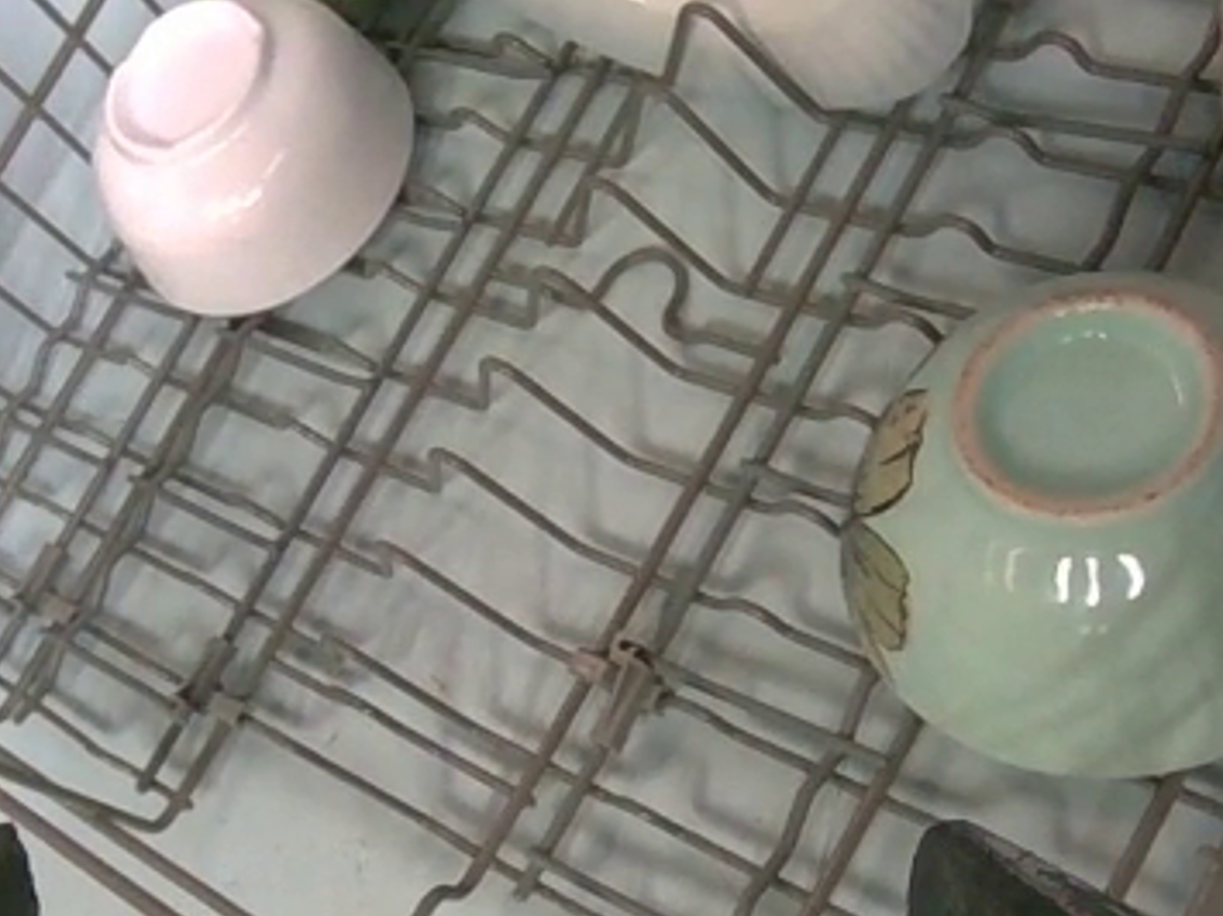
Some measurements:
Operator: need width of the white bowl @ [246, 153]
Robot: 101 mm.
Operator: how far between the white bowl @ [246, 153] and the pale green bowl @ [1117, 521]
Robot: 291 mm.
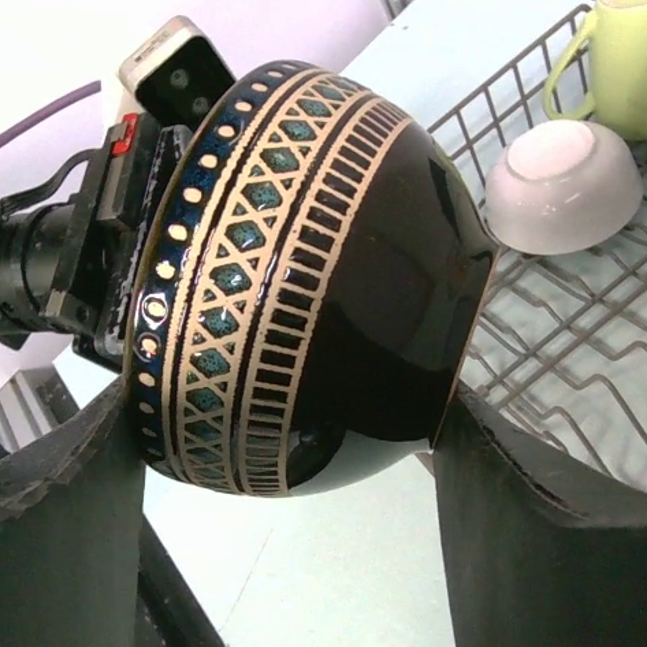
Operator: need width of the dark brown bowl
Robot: 68 mm.
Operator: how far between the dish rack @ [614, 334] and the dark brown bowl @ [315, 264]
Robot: 339 mm.
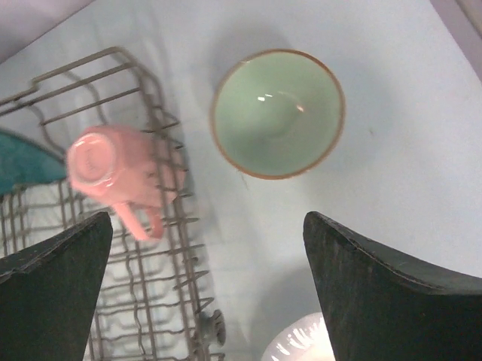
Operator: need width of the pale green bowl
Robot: 121 mm.
